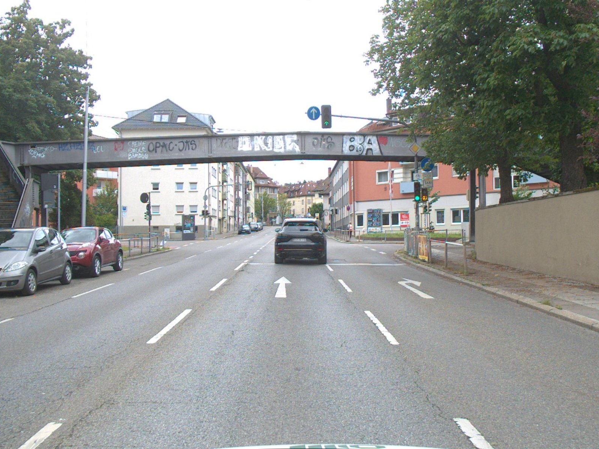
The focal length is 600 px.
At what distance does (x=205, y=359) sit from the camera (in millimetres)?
6910

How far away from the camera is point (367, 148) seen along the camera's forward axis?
3260cm

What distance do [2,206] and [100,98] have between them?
54.3ft

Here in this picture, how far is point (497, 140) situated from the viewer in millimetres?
20466

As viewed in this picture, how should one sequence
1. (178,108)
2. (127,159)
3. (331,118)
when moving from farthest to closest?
(178,108)
(127,159)
(331,118)

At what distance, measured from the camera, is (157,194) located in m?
72.8

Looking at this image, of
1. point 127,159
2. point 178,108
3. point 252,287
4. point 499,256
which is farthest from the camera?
point 178,108

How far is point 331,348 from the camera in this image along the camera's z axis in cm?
756

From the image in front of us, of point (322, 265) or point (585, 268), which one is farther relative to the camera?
point (322, 265)

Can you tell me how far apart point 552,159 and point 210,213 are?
50.1m

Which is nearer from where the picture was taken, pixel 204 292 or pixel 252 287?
pixel 204 292

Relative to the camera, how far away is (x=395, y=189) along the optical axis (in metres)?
61.4

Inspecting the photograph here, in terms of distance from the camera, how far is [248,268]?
2082 cm

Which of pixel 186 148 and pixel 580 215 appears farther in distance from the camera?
pixel 186 148

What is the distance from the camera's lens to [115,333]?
8.73 meters

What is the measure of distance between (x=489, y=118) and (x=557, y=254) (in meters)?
3.95

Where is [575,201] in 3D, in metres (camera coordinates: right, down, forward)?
(6.50, -0.51, 14.17)

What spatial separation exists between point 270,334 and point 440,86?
11471 mm

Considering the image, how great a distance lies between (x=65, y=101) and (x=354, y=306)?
3272 centimetres

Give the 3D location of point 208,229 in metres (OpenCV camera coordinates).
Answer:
(-11.26, 0.65, 74.89)

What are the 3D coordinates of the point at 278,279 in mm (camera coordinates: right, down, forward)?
(-571, 1433, 16605)

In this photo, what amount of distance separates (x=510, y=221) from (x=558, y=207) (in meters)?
3.40

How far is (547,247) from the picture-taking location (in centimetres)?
1585
